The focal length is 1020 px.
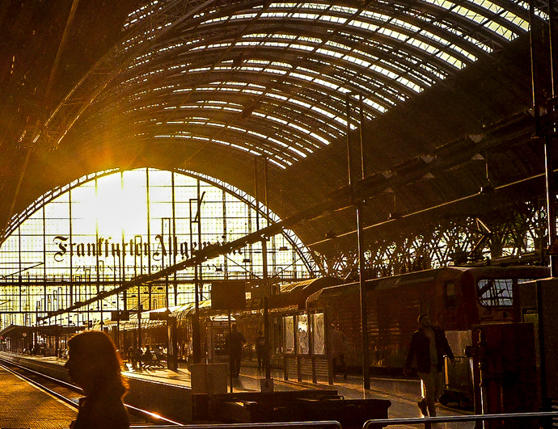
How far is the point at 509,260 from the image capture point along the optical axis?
3160 centimetres

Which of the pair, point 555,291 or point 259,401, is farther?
point 259,401

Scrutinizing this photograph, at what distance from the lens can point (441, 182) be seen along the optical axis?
48.2 meters

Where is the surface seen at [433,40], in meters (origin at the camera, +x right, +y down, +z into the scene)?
(6.17, -6.90, 40.95)

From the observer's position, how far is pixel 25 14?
18.9 meters

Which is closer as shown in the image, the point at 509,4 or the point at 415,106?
the point at 509,4

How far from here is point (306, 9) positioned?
4054 centimetres

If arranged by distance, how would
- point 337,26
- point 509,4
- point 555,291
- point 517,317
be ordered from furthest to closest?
point 337,26
point 509,4
point 517,317
point 555,291

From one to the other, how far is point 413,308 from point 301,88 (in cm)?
2413

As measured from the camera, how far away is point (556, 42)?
35519 millimetres

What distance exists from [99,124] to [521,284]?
39664 mm

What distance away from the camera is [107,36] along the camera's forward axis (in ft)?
83.7

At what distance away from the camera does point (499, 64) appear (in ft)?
126

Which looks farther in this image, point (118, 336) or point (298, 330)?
point (118, 336)

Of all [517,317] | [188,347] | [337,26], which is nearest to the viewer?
[517,317]

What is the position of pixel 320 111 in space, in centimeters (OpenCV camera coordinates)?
(218, -537, 5348)

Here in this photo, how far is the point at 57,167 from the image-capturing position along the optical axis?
196ft

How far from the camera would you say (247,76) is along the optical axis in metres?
49.8

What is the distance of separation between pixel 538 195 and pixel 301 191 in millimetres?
28884

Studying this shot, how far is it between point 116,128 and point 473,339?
43816 mm

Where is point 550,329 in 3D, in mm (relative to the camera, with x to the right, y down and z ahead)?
(3177, 1342, 11832)

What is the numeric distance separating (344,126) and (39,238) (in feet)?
92.1

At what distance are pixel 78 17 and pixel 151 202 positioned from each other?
4822 centimetres
